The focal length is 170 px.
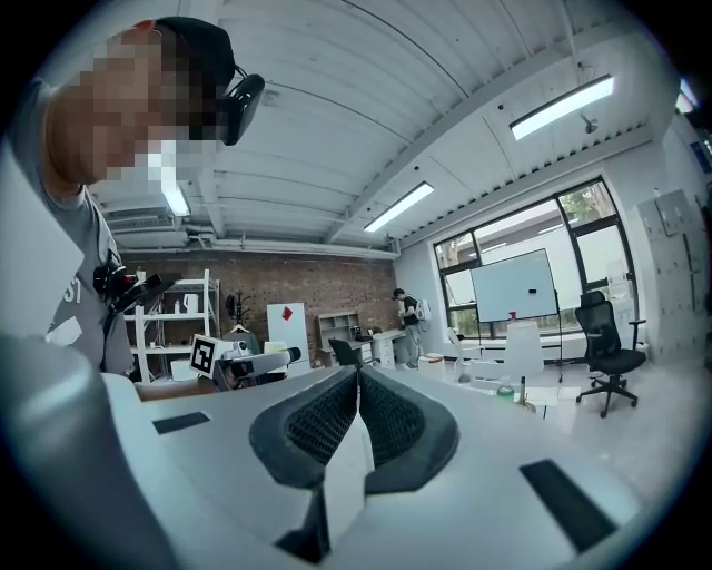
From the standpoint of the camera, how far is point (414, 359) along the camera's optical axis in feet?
10.28

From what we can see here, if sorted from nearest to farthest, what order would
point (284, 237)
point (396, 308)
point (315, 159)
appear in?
point (315, 159), point (284, 237), point (396, 308)

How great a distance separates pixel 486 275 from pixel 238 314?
147.55 inches

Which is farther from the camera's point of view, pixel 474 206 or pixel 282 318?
pixel 474 206

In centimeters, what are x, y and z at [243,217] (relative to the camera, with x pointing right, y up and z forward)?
(-180.2, 108.7, 226.0)

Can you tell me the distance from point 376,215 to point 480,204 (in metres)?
1.90

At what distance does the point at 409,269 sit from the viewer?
4.03 meters

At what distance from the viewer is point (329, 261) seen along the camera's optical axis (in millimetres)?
3489

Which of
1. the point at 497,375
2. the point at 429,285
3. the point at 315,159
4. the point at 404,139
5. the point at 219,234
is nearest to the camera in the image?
the point at 497,375

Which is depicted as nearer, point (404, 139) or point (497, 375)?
point (497, 375)

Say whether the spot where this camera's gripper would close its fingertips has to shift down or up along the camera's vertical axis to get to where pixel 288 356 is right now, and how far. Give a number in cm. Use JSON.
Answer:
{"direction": "down", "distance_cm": 6.7}

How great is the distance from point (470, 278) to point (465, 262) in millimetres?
360

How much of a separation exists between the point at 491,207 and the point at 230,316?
454.4cm

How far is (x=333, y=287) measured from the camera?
341.4 cm

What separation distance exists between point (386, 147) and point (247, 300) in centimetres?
291.9

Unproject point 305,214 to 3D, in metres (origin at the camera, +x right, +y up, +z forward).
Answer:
(-0.765, 1.071, 2.333)

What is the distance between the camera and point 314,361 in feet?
9.49

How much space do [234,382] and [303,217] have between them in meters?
2.83

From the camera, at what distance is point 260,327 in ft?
8.34

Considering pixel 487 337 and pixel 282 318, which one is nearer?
pixel 282 318

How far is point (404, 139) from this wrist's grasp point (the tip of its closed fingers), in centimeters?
205.1

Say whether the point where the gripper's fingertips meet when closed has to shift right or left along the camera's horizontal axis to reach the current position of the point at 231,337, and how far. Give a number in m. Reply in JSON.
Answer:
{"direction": "left", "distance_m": 1.645}

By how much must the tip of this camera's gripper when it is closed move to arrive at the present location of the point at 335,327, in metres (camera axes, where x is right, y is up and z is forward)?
(-0.402, -0.749, 3.042)

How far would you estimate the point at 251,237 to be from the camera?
9.323 ft

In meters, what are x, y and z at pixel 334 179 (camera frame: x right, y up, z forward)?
(-0.280, 1.330, 1.885)

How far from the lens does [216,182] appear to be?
4.749 feet

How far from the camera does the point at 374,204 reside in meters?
2.49
